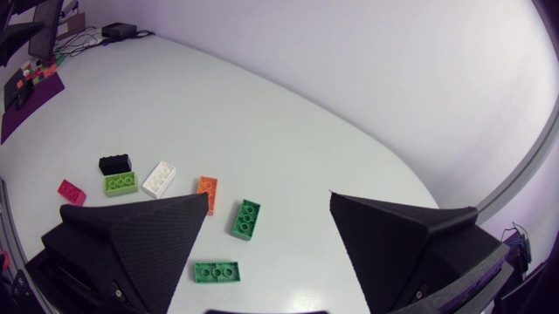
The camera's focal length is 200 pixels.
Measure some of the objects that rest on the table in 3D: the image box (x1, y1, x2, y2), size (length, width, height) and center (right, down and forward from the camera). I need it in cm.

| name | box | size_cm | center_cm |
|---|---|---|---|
| green toy brick | [194, 263, 240, 283] | [6.3, 3.1, 2.1] | [-8.8, 16.8, 24.0] |
| green toy brick | [104, 172, 138, 196] | [6.7, 3.8, 2.2] | [-27.2, 5.4, 26.1] |
| black toy brick | [99, 154, 132, 175] | [6.9, 2.3, 3.1] | [-29.6, 2.2, 27.3] |
| green toy brick | [231, 200, 260, 241] | [6.6, 3.3, 2.3] | [-5.4, 10.5, 30.9] |

